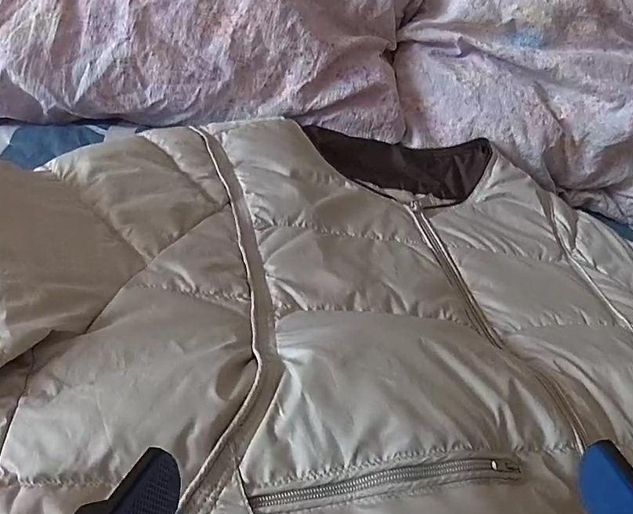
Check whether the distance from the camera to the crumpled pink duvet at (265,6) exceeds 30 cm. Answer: Yes.
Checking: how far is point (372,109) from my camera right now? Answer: 45.6 cm.
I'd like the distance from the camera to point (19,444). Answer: 14.9 cm.
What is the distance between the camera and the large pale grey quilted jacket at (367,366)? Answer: 19.7 cm.
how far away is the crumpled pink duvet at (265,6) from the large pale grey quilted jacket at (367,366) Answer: 35.0 cm.
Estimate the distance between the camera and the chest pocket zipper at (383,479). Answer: 16.0 cm.
